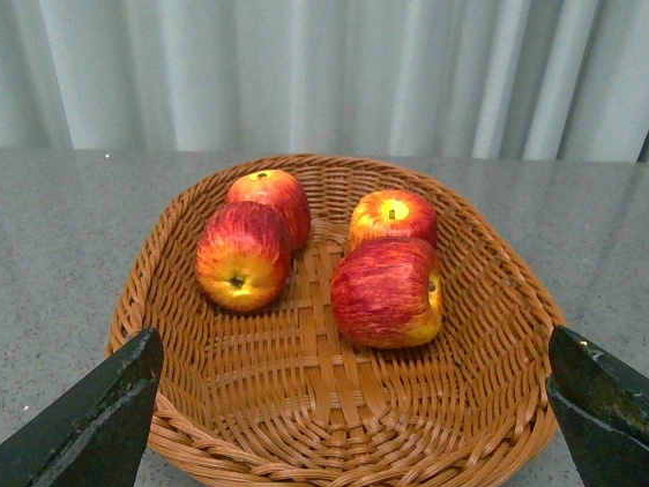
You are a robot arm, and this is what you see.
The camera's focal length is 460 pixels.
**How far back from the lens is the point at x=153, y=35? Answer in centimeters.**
I'd say 59.2 cm.

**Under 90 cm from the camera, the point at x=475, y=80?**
yes

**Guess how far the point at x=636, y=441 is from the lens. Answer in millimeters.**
It's about 77 mm away.

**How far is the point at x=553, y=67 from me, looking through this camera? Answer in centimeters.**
Depth: 59.6 cm.

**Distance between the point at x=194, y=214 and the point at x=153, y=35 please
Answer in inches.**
Just about 14.4 in.

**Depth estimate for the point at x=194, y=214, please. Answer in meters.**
Looks like 0.359 m.

